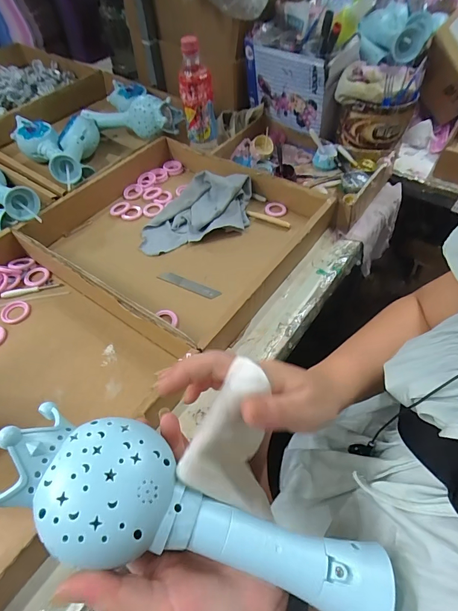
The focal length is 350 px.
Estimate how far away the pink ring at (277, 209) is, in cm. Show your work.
Endpoints: (264, 209), (287, 209)
True size: about 4.0 cm
Apparent size = 287 - 264 = 23 px
Depth = focal length * true size / apparent size = 350 * 4.0 / 23 = 60.9 cm
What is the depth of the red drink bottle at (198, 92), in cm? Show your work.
Endpoints: (189, 35), (202, 149)
True size: about 21.1 cm
Apparent size = sqrt((202 - 189)^2 + (149 - 35)^2) = 115 px
Depth = focal length * true size / apparent size = 350 * 21.1 / 115 = 64.2 cm
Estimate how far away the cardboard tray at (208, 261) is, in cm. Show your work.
Endpoints: (49, 206), (232, 342)
True size: about 36.7 cm
Apparent size = sqrt((232 - 49)^2 + (342 - 206)^2) = 228 px
Depth = focal length * true size / apparent size = 350 * 36.7 / 228 = 56.3 cm
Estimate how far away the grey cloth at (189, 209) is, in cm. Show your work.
Endpoints: (144, 227), (251, 195)
True size: about 18.8 cm
Apparent size = sqrt((251 - 144)^2 + (227 - 195)^2) = 112 px
Depth = focal length * true size / apparent size = 350 * 18.8 / 112 = 58.8 cm
